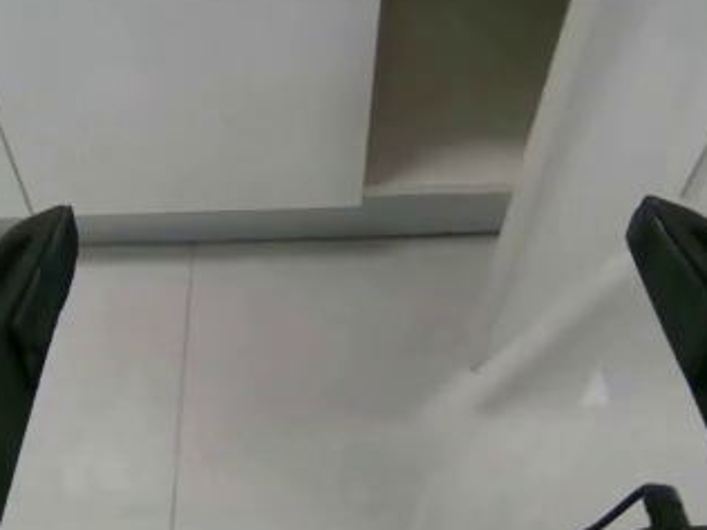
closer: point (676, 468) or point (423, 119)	Point (676, 468).
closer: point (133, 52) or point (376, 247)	Point (133, 52).
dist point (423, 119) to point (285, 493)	49 cm.
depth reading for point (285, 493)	74 cm.
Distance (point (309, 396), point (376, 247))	24 cm.
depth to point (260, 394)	81 cm.
